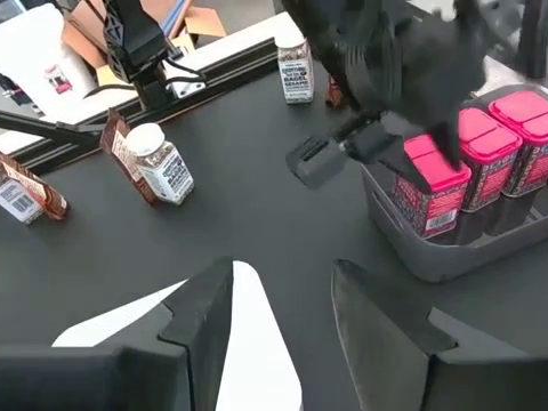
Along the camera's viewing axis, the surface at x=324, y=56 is 262 millimetres out.
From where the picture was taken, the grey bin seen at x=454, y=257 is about 326 millimetres away.
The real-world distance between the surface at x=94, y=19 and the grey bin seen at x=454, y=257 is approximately 2298 millimetres.
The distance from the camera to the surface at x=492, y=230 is 390 millimetres.
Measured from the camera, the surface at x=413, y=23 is 226 millimetres away.
